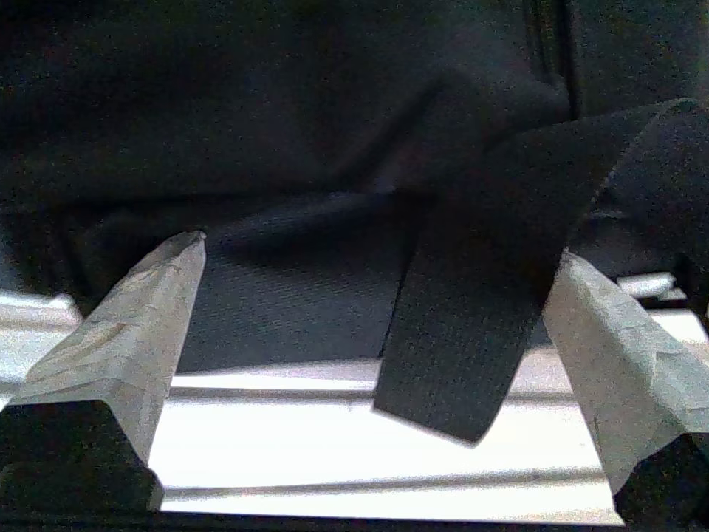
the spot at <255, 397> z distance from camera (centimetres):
20
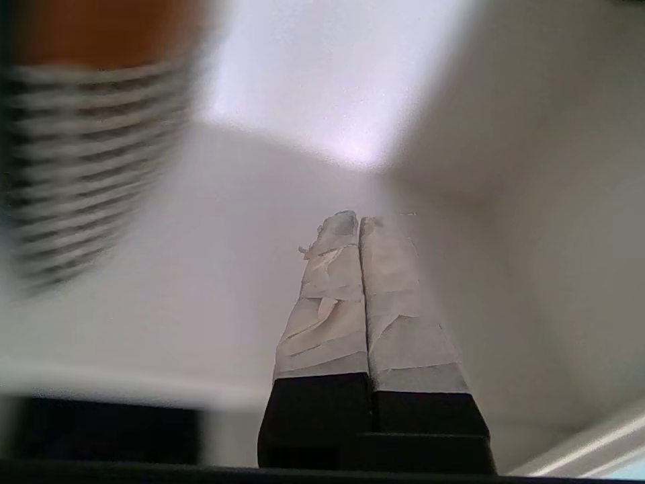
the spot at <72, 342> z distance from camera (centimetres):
36
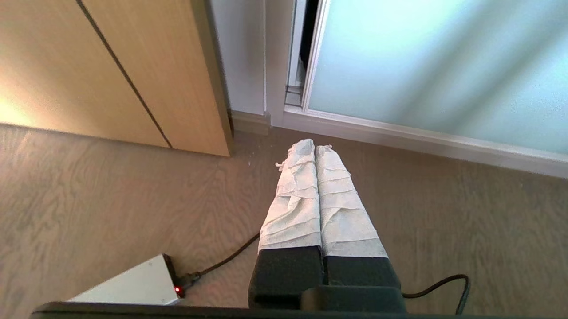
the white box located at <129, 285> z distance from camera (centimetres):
57
